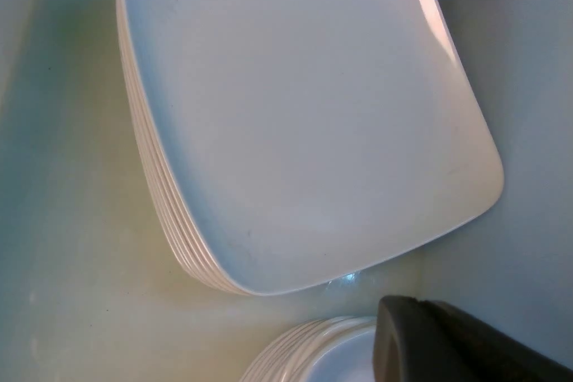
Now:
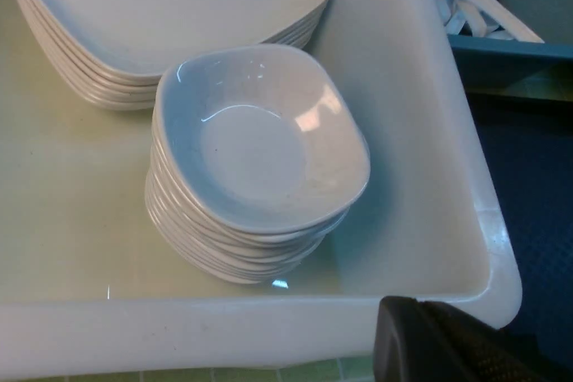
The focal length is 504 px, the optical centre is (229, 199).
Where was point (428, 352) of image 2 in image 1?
on the gripper
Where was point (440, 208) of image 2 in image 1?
out of view
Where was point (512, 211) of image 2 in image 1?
out of view
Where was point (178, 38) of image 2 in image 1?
[311, 220]
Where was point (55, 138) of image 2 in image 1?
[135, 299]
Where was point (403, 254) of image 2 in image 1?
out of view
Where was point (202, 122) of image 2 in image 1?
out of view
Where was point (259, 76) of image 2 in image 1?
hidden
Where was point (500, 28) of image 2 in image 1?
out of view
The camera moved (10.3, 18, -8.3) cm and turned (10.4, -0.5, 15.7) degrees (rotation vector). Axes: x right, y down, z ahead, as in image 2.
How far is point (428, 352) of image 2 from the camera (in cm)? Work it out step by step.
In image 1: it moves with the camera, so can't triangulate
Depth by eye ≈ 8.9 cm
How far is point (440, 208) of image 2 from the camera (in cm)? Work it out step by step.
In image 1: out of view, so can't triangulate
Depth by eye ≈ 29.5 cm
